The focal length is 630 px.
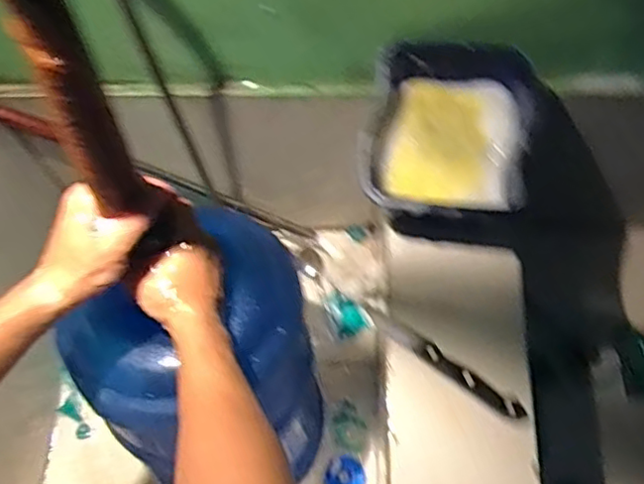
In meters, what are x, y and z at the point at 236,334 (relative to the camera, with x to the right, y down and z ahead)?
(-0.080, 0.086, 0.584)

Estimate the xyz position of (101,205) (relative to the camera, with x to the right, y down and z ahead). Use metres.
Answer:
(-0.172, -0.028, 0.489)

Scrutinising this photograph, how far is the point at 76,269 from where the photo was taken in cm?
48.3

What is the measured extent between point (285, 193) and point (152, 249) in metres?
0.56

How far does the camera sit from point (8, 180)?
841 millimetres

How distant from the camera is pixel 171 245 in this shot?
1.785ft

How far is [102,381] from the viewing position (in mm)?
576

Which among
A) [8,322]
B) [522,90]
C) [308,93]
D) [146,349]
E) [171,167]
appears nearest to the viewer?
[8,322]

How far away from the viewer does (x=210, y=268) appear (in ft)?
1.81

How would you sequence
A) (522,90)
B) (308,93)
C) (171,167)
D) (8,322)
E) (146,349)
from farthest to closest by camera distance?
(171,167), (308,93), (522,90), (146,349), (8,322)

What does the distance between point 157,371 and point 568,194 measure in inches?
28.88

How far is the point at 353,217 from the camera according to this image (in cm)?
111.6

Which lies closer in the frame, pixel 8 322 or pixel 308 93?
pixel 8 322

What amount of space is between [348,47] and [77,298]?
429mm

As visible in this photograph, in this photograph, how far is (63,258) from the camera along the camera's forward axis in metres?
0.48

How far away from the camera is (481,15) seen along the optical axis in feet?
2.37

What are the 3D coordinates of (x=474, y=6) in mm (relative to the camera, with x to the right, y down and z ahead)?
(174, -269, 716)

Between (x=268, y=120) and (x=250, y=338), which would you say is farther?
(x=268, y=120)

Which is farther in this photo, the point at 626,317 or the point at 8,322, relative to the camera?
the point at 626,317

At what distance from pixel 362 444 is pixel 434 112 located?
491 millimetres

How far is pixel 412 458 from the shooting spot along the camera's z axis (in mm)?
575

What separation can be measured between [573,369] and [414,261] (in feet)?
1.41

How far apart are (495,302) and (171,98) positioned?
1.537ft
